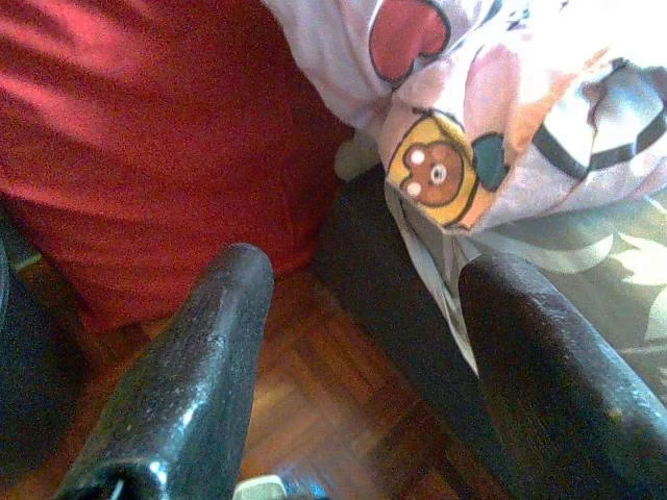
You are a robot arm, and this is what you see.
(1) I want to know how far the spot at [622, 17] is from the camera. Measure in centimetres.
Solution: 30.0
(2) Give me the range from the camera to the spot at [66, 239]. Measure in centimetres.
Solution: 40.5
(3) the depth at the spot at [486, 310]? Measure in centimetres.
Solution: 9.0
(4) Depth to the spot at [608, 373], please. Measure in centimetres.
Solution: 6.0
